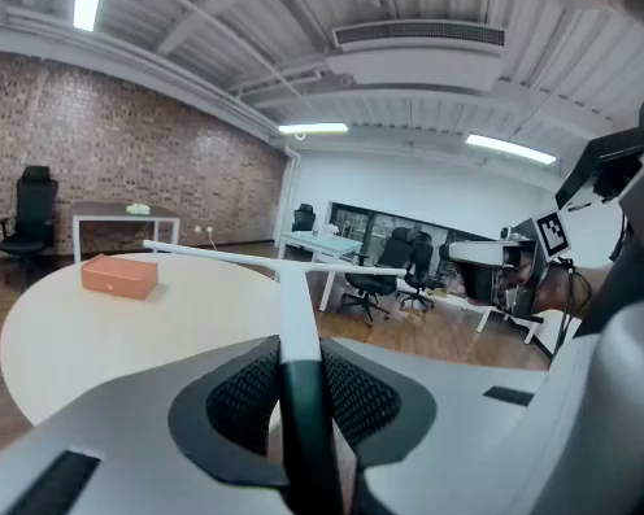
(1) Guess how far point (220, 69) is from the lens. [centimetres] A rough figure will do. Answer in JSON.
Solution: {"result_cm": 187}
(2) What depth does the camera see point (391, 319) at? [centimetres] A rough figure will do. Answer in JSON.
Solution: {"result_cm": 248}
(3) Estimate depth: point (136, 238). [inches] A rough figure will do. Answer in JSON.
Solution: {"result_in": 82}
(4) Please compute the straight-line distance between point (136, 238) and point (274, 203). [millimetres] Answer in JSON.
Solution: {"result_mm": 3139}
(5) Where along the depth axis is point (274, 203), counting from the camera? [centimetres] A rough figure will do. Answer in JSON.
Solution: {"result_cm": 462}
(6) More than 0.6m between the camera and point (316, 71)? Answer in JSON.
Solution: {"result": true}
